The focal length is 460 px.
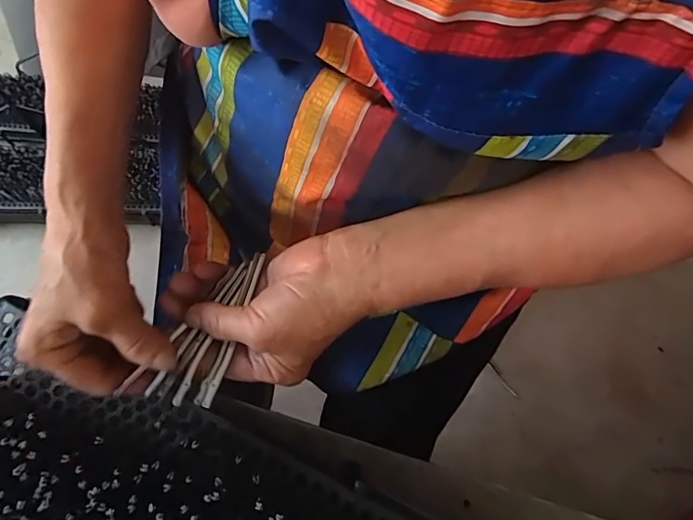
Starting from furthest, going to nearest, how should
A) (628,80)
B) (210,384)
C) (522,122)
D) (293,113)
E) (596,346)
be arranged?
(596,346)
(210,384)
(293,113)
(522,122)
(628,80)

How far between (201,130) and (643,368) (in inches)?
37.08

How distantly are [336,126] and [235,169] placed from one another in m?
0.106

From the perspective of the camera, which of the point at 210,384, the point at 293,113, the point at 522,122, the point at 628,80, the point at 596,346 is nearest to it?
the point at 628,80

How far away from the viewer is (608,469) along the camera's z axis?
88.2cm

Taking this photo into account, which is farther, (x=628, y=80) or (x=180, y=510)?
(x=180, y=510)

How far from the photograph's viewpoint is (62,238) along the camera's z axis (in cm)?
25.4

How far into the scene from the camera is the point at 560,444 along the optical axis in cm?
89.3

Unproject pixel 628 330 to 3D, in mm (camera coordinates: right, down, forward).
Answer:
(524, 126, 965)

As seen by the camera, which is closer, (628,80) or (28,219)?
(628,80)

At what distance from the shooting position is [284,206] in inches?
12.84

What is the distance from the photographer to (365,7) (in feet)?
0.532

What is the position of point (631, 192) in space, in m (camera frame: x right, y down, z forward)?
(0.152, -0.038, 0.269)

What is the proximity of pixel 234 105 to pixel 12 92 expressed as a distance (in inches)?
35.24

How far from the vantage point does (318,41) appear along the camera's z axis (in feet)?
0.676

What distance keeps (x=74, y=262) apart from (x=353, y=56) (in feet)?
0.625

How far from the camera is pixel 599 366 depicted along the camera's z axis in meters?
0.945

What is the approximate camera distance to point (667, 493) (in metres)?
0.884

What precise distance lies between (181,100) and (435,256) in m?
0.246

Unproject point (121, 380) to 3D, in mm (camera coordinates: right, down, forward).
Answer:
(-141, 74, 285)

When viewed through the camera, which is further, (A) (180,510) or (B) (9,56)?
(B) (9,56)

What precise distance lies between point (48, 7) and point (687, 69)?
1.136 feet

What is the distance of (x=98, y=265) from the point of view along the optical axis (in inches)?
10.16
